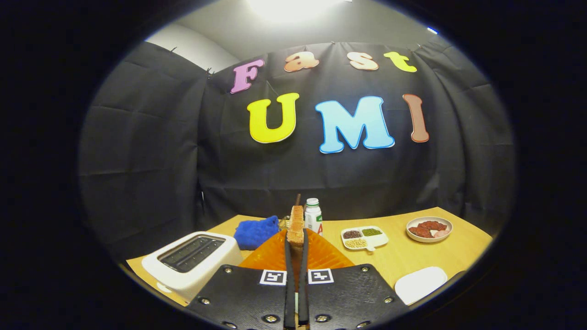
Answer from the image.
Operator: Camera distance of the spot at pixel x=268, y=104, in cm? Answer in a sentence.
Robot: Along the camera's viewing axis, the spot at pixel x=268, y=104 is 75.5 centimeters out.
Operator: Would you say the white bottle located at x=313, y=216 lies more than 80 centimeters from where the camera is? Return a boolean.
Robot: false
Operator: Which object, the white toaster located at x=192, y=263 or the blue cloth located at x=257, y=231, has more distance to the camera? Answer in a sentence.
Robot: Looking at the white toaster located at x=192, y=263 and the blue cloth located at x=257, y=231, the one further back is the blue cloth.
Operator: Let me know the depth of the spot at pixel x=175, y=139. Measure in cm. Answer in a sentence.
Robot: From where the picture was taken, the spot at pixel x=175, y=139 is about 70.8 centimeters away.
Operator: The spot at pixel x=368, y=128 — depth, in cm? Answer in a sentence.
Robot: The spot at pixel x=368, y=128 is at a depth of 61.3 centimeters.
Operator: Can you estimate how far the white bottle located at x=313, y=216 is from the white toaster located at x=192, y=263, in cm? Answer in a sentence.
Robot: Between the white toaster located at x=192, y=263 and the white bottle located at x=313, y=216, the distance is 35.0 centimeters.
